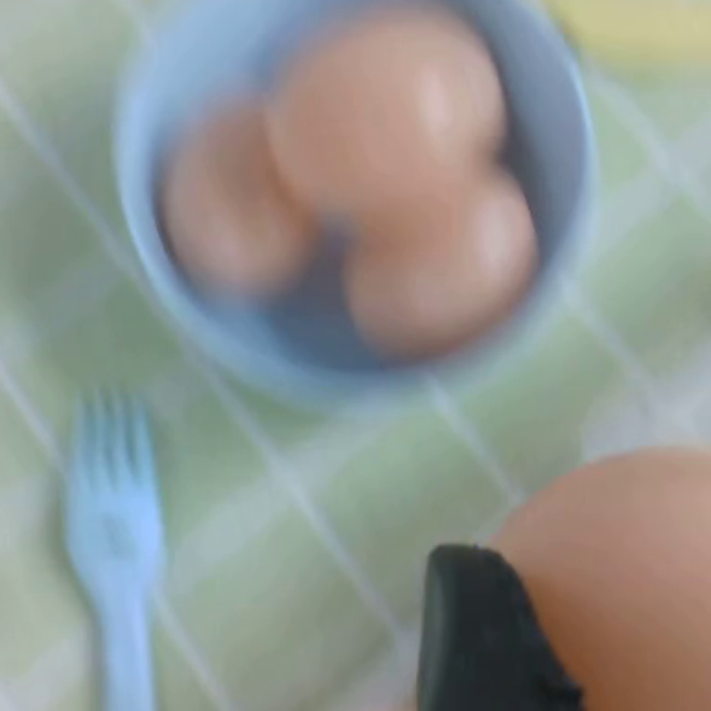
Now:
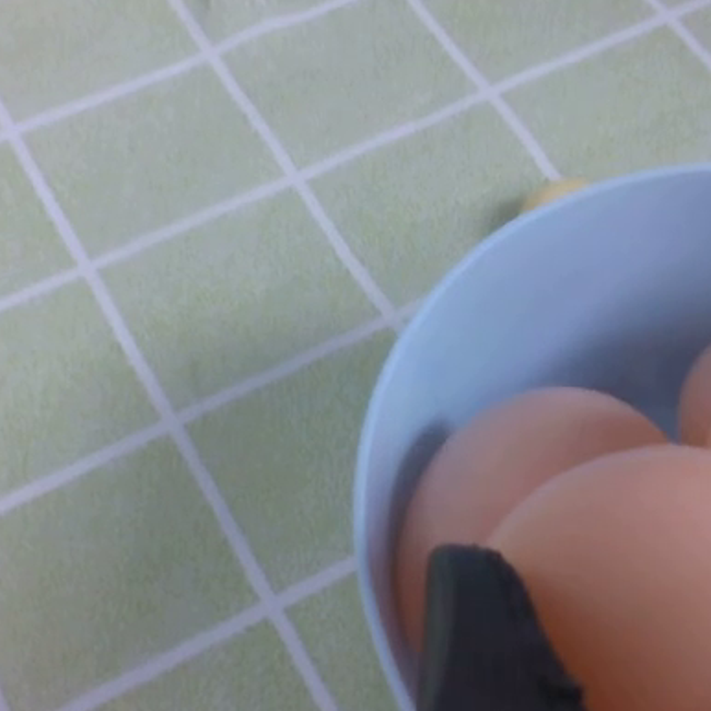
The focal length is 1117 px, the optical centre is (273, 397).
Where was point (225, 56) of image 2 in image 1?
out of view
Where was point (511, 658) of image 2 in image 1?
on the gripper
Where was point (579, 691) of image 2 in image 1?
on the gripper
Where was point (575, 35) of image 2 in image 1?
out of view
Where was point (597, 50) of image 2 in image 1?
out of view
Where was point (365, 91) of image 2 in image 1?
out of view
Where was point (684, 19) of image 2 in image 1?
out of view
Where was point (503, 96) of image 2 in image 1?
out of view
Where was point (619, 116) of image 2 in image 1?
out of view
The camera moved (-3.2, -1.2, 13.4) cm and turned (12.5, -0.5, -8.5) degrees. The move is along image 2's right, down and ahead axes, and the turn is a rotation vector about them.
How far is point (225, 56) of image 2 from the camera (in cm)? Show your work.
Same point in image 1: out of view, so can't triangulate
Estimated depth ≈ 27.6 cm
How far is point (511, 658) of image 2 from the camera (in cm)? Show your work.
Same point in image 1: it moves with the camera, so can't triangulate
Estimated depth ≈ 8.8 cm
